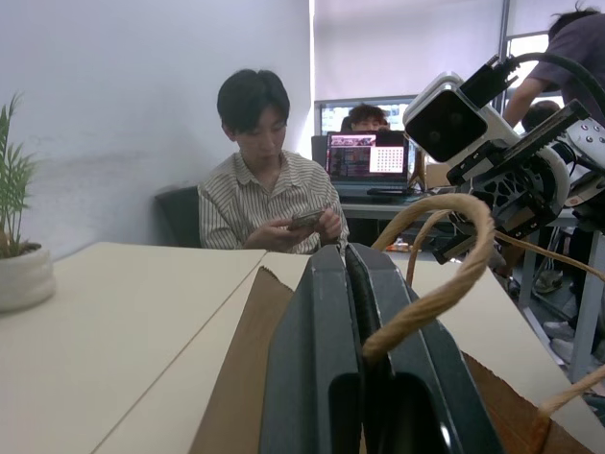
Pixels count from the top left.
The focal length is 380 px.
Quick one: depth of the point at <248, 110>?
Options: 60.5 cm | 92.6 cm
92.6 cm

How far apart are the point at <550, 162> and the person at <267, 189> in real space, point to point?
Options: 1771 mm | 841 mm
841 mm

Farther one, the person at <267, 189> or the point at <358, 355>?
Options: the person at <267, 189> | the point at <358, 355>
the person at <267, 189>

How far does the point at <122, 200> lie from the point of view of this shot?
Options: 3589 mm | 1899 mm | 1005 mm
1005 mm

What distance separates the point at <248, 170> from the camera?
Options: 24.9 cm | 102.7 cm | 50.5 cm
102.7 cm

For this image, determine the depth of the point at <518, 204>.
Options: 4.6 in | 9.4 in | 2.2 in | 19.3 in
9.4 in

